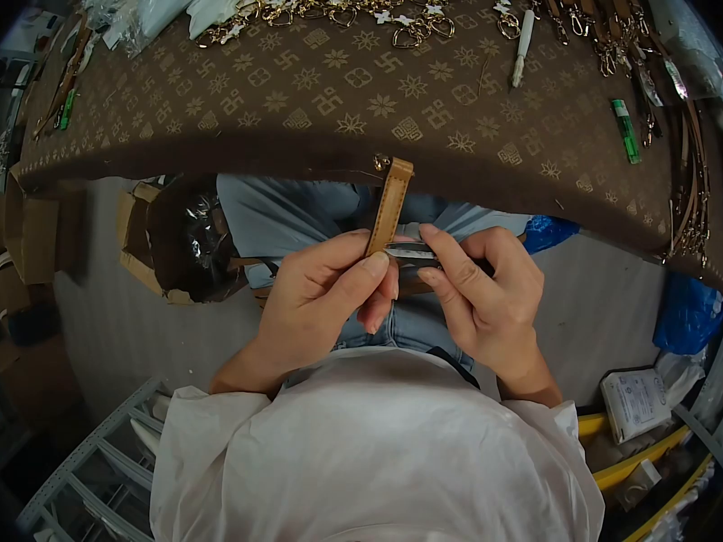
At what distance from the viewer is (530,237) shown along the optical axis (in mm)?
806

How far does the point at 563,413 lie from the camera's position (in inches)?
7.77

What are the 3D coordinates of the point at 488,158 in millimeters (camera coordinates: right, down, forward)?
(111, -98, 210)

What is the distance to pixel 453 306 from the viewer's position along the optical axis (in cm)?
17.7

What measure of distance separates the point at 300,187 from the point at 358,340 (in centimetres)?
30.6

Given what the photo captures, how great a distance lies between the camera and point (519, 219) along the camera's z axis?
39.7 centimetres

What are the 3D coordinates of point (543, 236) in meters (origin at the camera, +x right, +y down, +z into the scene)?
(0.621, -0.117, 0.793)

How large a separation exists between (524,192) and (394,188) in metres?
0.16

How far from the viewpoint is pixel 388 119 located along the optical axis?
0.677ft

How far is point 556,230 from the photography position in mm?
763

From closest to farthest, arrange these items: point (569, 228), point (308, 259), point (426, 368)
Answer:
point (308, 259) < point (426, 368) < point (569, 228)

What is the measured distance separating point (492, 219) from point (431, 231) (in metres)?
0.28

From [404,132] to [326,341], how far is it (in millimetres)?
174

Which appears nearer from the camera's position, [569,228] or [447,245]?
[447,245]

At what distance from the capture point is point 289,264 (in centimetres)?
16.3

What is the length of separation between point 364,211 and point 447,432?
641mm

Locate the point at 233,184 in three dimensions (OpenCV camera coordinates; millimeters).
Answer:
(-223, -151, 433)

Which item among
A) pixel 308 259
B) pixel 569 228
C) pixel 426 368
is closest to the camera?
pixel 308 259

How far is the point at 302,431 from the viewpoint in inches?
7.16

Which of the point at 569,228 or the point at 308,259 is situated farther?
the point at 569,228

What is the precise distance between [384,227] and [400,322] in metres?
0.22

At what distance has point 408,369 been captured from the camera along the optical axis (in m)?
0.27
